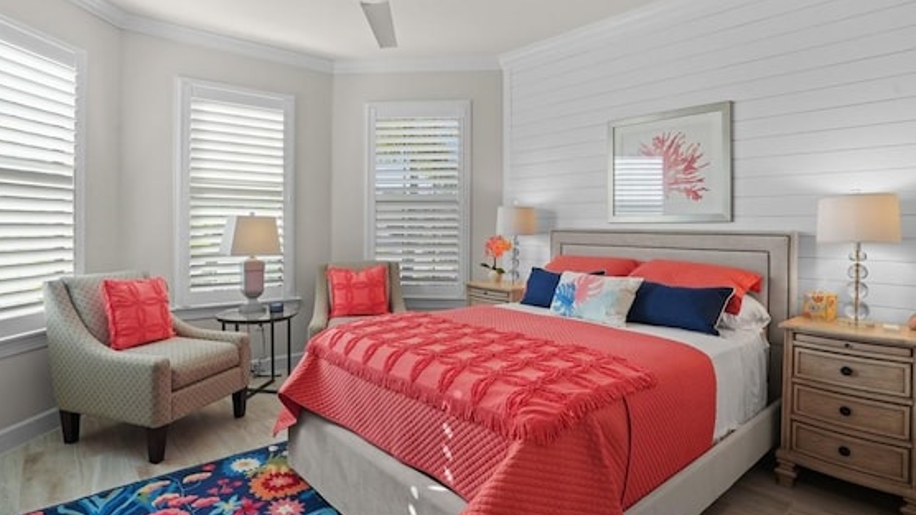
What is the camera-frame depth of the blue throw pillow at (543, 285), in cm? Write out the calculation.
Opposite edges: (546, 268), (534, 307)
Physical span across the line of sight ≈ 27.5 cm
Span in the image = √((546 - 534)² + (307 - 268)²) = 41 px
Focal length ≈ 530 px
Distance = focal length · physical span / span in the image = 530 · 27.5 / 41 = 355.5 cm
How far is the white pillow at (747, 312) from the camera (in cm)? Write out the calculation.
Opposite edges: (719, 320), (771, 319)
Physical span across the line of sight ≈ 28.7 cm
Span in the image = √((771 - 719)² + (320 - 319)²) = 52 px
Distance = focal length · physical span / span in the image = 530 · 28.7 / 52 = 292.5 cm
